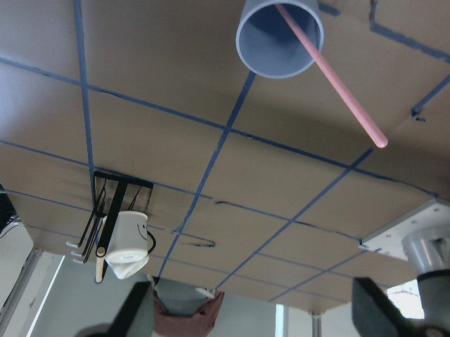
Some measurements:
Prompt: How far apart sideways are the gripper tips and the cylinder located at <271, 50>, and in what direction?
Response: Right 3.3 cm

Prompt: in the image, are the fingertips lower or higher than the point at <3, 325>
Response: Higher

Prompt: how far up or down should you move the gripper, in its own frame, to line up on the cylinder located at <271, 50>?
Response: Up 15.8 cm

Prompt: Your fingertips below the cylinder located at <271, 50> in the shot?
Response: Yes

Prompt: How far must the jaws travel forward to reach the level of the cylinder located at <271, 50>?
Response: 19.5 cm

